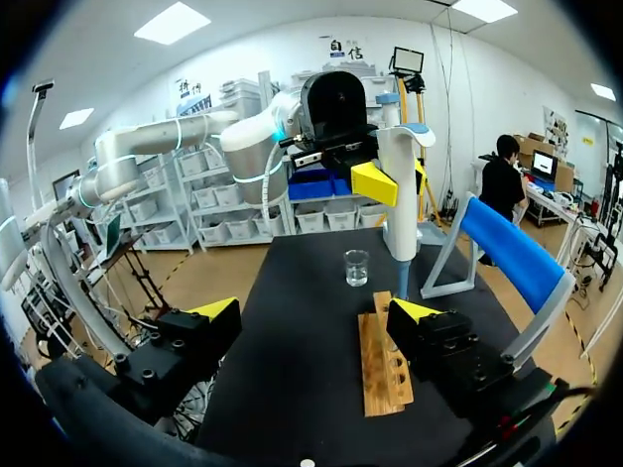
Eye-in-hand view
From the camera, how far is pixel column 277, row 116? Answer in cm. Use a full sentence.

As far as I can tell, pixel column 277, row 116 is 32.7 cm from the camera.

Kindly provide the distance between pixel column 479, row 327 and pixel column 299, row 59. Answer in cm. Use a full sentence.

The distance of pixel column 479, row 327 from pixel column 299, row 59 is about 262.3 cm.

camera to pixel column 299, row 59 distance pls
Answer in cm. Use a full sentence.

From where the picture was taken, pixel column 299, row 59 is about 173.5 cm away.

